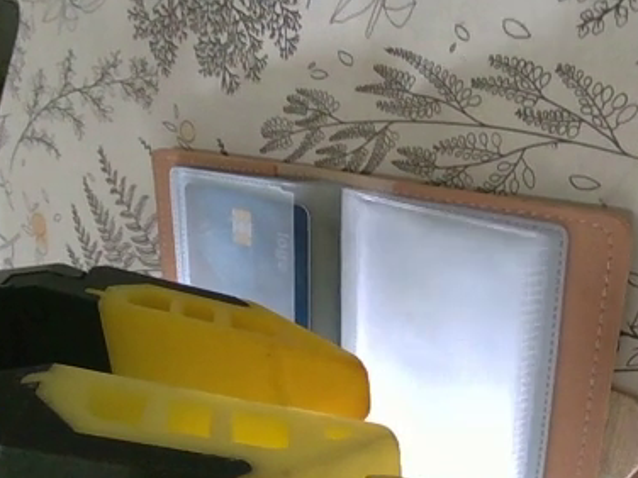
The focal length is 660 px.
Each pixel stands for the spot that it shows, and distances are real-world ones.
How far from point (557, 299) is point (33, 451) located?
0.110 metres

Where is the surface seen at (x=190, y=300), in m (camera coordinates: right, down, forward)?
(-0.031, 0.015, 0.157)

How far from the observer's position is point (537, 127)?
14.9cm

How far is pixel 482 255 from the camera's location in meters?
0.156

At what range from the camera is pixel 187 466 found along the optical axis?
90 millimetres

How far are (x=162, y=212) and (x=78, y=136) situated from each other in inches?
2.45

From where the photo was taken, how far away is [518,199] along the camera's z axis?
0.153 meters

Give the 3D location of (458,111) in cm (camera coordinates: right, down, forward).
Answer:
(3.4, -3.1, 16.1)

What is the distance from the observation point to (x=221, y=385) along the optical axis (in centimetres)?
14.8

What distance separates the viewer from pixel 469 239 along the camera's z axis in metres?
0.158

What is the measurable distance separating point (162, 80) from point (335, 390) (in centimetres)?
13.4

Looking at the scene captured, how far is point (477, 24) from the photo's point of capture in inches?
6.03

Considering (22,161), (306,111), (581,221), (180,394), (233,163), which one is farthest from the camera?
(22,161)

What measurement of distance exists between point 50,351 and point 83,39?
0.508 ft

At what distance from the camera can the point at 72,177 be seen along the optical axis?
0.929 ft

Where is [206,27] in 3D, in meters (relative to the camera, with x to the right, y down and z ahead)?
(-0.036, -0.067, 0.211)

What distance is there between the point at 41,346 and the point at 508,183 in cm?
11.3

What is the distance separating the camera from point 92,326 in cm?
14.4

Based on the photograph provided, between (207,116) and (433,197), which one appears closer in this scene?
(433,197)

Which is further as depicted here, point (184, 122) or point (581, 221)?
point (184, 122)

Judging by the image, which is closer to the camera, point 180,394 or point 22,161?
point 180,394

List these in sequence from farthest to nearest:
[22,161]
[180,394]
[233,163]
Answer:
[22,161] > [233,163] > [180,394]
